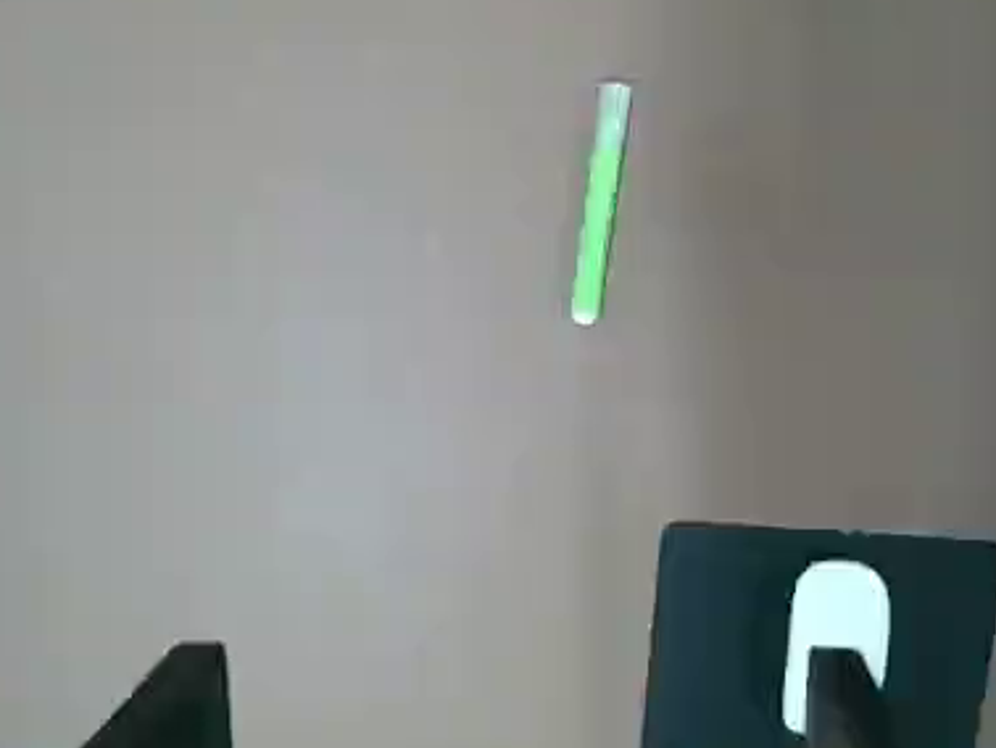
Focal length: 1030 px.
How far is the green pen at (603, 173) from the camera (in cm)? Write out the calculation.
Physical span ≈ 13.6 cm
Edge pixels: (584, 325), (616, 82)
Span in the image = √((616 − 584)² + (325 − 82)²) = 245 px
Distance from the camera = focal length × physical span / span in the image = 1030 × 13.6 / 245 = 57.2 cm
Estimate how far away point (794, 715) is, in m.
0.62
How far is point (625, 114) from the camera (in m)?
0.56
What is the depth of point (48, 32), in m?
0.55
